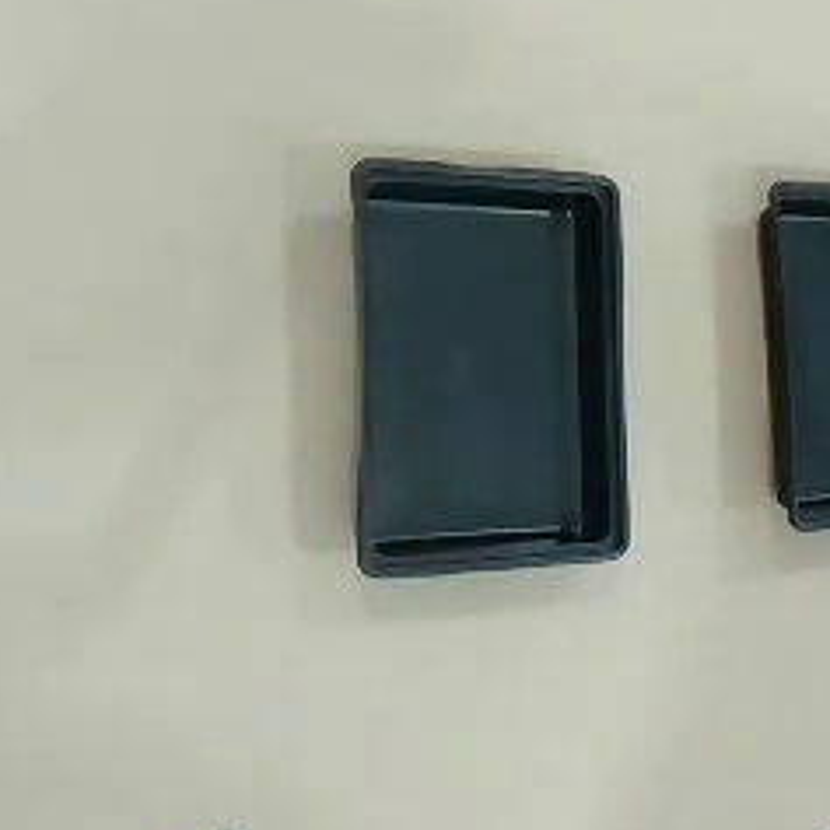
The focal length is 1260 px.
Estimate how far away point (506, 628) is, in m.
0.62
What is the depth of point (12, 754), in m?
0.51
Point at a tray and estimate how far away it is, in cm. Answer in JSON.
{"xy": [492, 467], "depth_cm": 61.8}
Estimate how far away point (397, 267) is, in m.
0.59
